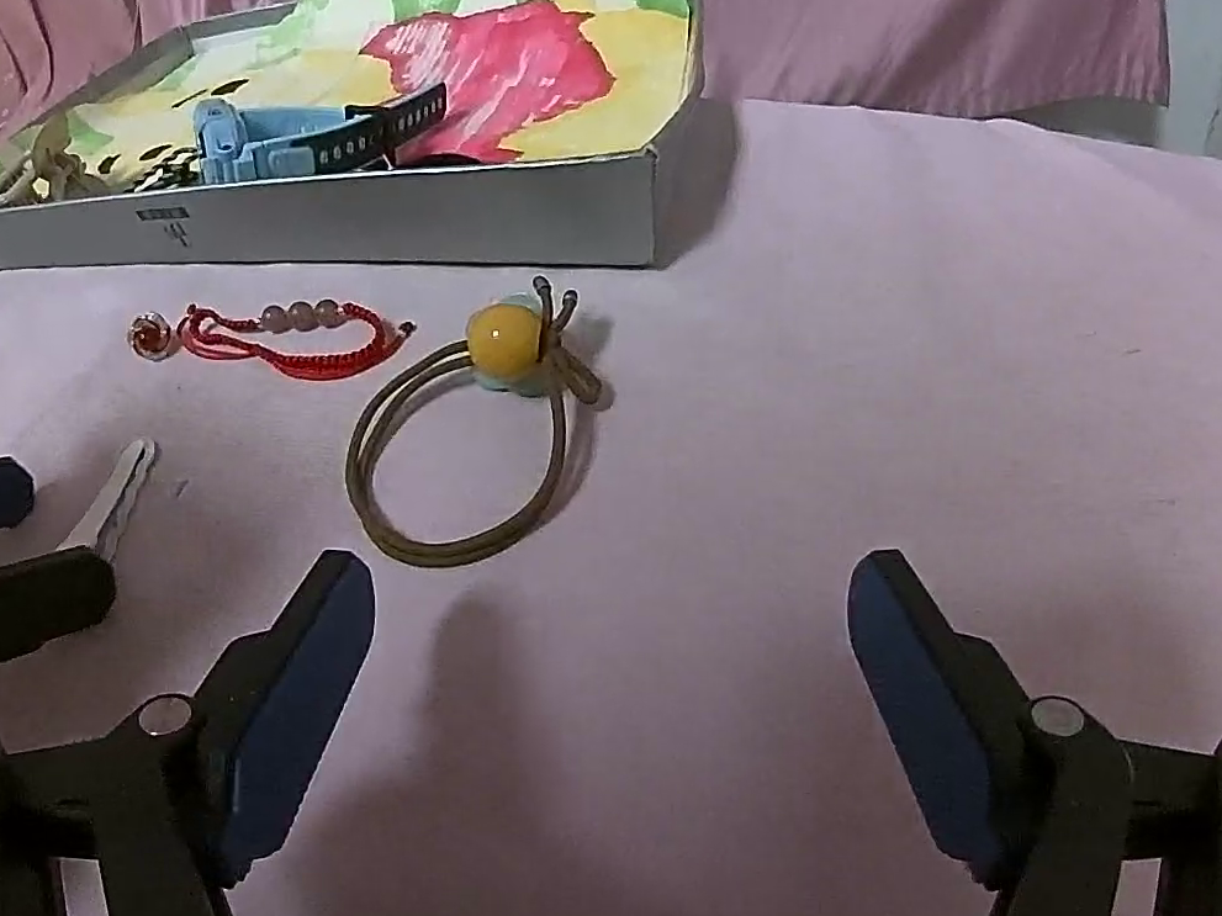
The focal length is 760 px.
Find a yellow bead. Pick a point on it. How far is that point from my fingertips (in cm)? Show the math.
Where the fingertips would meet: at (612, 570), depth ≈ 12.9 cm
Yellow bead: at (506, 335), depth ≈ 16.8 cm
Forward = object depth - fingertip depth = 16.8 - 12.9 = 3.9 cm
Right of the fingertips ≈ -2.3 cm
Down from the fingertips ≈ -4.2 cm
Distance = sqrt(forward^2 + right^2 + down^2) = sqrt(3.9^2 + (-2.3)^2 + (-4.2)^2) = 6.2 cm
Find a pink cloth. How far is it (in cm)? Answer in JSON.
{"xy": [608, 864], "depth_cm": 10.2}
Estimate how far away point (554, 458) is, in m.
0.16
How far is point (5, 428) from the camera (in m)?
0.18
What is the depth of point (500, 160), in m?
0.27
